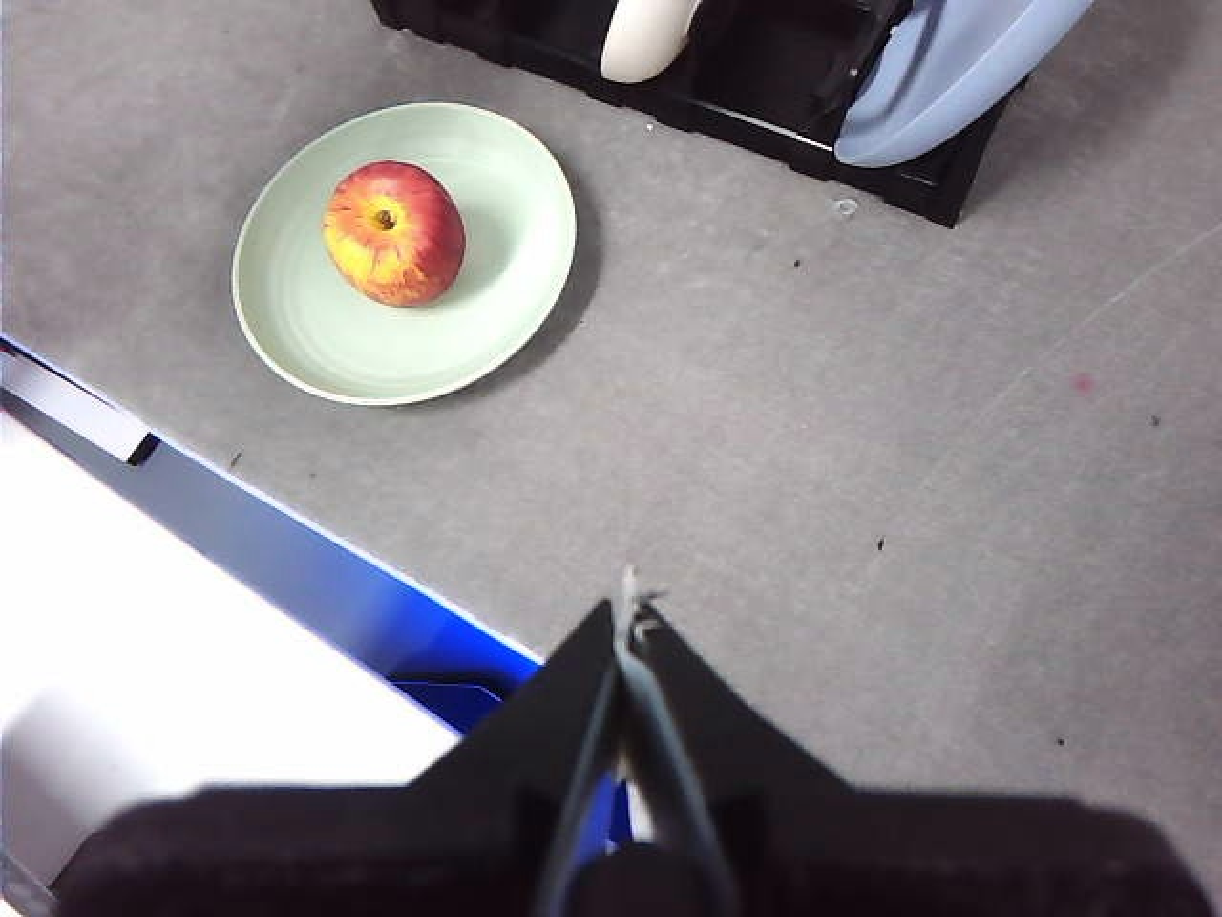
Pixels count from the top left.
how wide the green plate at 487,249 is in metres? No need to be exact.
0.19 m.

